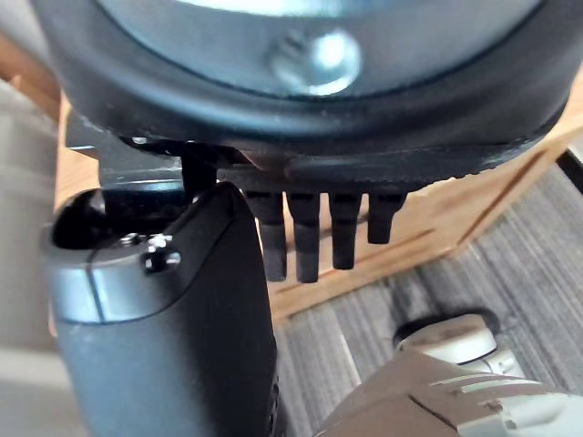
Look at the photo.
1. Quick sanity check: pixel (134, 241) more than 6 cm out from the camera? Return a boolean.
False
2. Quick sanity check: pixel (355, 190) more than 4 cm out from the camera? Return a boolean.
True
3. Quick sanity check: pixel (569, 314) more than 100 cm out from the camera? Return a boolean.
False
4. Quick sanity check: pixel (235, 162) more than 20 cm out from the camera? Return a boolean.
False
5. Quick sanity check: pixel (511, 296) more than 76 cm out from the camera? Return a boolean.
False
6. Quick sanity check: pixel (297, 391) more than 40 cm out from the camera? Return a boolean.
True
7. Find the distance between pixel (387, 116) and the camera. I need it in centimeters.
About 4.6 cm
